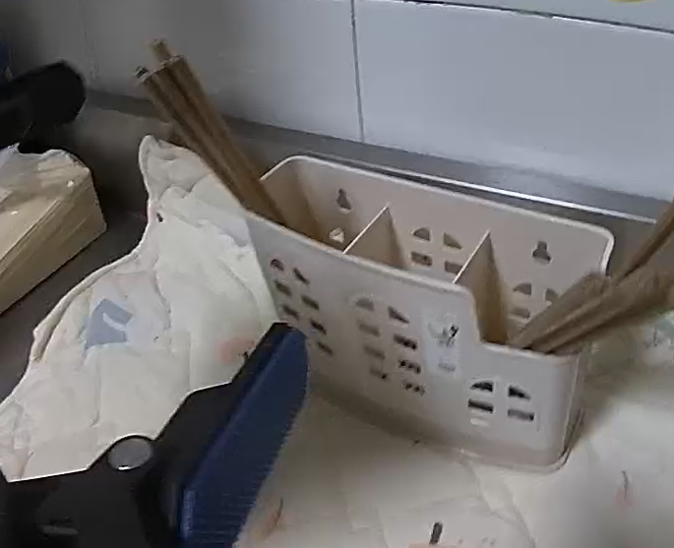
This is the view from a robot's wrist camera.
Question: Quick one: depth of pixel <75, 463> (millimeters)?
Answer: 379 millimeters

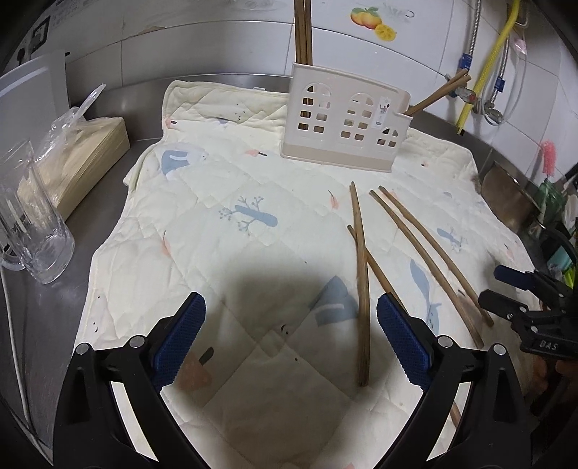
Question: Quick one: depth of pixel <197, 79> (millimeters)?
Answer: 289 millimeters

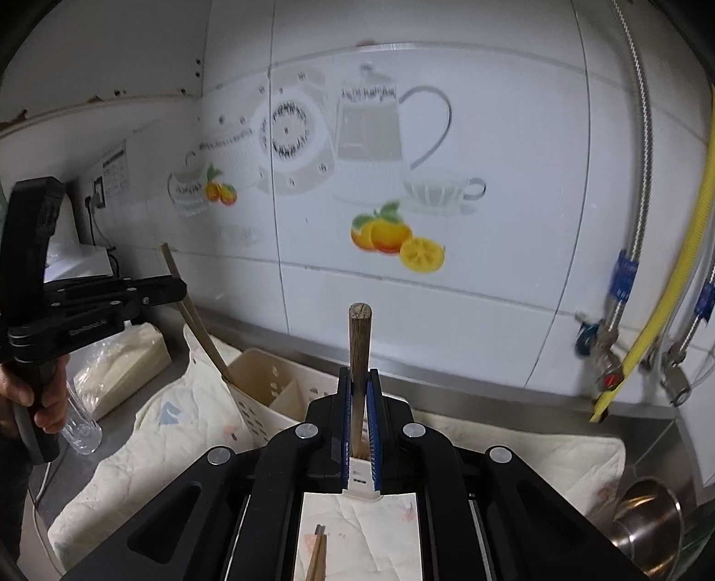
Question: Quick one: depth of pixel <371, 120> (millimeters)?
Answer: 234 millimeters

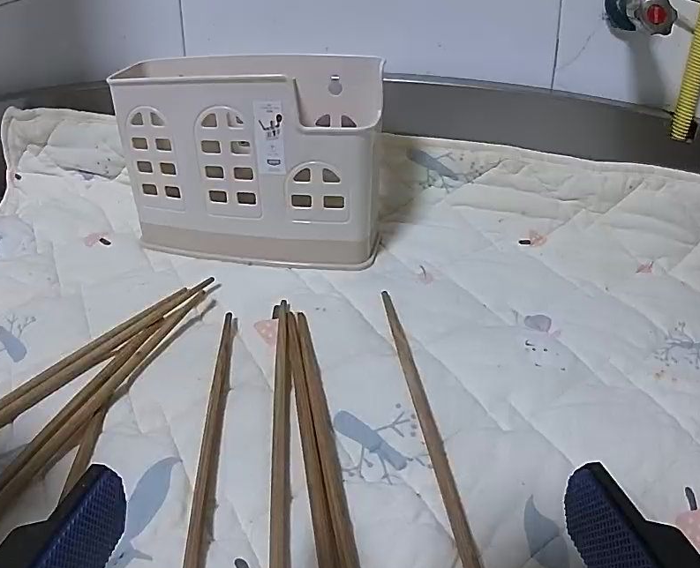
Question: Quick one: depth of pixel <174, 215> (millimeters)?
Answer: 398 millimeters

